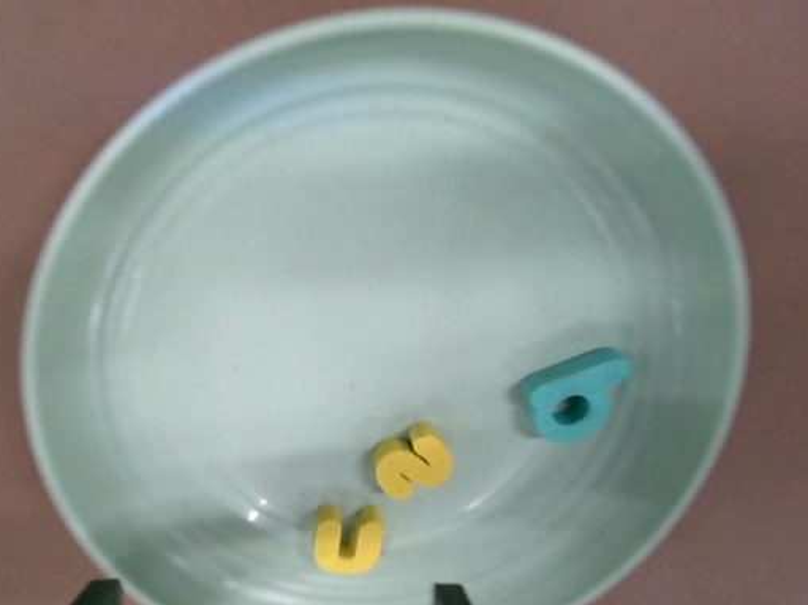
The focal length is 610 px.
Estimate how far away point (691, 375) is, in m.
0.177
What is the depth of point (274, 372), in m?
0.187
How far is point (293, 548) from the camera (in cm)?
21.3
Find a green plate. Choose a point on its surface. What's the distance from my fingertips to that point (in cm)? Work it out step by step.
Where the fingertips would meet: at (281, 604), depth ≈ 16.4 cm
Green plate: at (206, 207), depth ≈ 16.5 cm
Forward = object depth - fingertip depth = 16.5 - 16.4 = 0.1 cm
Right of the fingertips ≈ -2.0 cm
Down from the fingertips ≈ -10.7 cm
Distance = √(forward² + right² + down²) = √(0.1² + (-2.0)² + (-10.7)²) = 10.9 cm
